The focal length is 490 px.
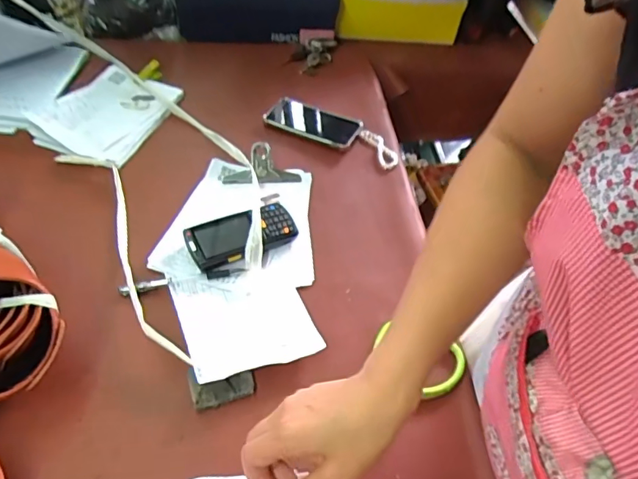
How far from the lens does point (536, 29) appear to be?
1.337m

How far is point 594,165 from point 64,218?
0.651 m

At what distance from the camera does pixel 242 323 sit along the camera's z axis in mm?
588

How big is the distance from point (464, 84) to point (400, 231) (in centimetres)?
58.3

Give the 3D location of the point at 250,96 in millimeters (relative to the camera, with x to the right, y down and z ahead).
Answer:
(-146, -305, 1037)

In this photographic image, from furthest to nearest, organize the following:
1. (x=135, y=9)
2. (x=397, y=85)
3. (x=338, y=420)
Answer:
(x=397, y=85) → (x=135, y=9) → (x=338, y=420)

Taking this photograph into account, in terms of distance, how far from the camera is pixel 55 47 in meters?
0.918

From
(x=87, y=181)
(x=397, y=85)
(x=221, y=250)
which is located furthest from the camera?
(x=397, y=85)

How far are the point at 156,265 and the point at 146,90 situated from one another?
402 millimetres

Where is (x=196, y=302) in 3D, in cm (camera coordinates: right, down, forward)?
(-15.2, 7.8, 60.3)

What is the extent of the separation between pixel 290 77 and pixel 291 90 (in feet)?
0.105

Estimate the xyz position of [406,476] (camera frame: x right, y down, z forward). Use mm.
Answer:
(89, 240, 490)

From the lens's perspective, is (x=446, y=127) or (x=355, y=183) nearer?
(x=355, y=183)

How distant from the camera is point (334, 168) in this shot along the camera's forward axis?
0.779 m

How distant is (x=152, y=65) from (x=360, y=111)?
44.0 centimetres

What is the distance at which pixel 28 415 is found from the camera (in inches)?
19.94

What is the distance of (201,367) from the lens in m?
0.532

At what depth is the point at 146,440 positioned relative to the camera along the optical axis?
508 millimetres

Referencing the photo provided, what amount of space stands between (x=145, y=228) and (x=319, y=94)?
1.697ft

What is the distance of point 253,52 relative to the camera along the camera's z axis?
100.9 cm

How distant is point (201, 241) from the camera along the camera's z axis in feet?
2.077

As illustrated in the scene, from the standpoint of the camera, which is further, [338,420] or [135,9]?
[135,9]

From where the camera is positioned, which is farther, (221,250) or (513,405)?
(221,250)
